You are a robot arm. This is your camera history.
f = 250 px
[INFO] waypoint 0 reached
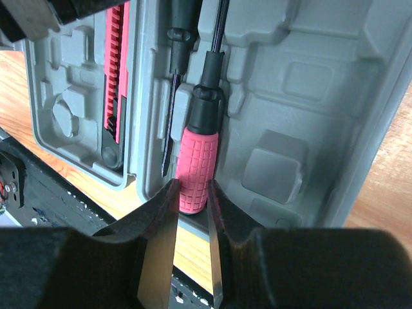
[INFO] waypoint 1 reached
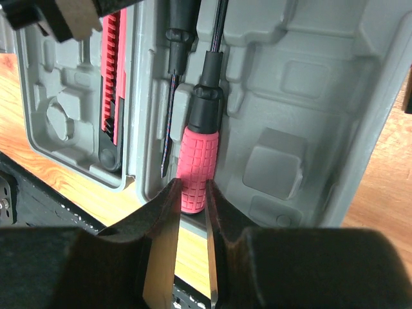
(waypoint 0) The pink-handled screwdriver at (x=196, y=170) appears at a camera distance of 141 mm.
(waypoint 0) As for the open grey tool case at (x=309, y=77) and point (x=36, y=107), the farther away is point (x=36, y=107).
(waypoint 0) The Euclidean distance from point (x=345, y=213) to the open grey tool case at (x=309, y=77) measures 64 mm.
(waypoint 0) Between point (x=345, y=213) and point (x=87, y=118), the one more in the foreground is point (x=345, y=213).
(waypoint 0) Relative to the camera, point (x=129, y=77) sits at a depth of 152 mm.
